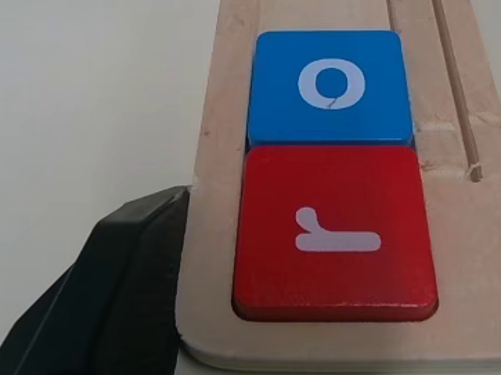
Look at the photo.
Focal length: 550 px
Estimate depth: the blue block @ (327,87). ~11 cm
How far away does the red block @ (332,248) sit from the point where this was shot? ~9 cm
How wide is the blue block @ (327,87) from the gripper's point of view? ~3 cm
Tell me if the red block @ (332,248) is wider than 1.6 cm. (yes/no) yes
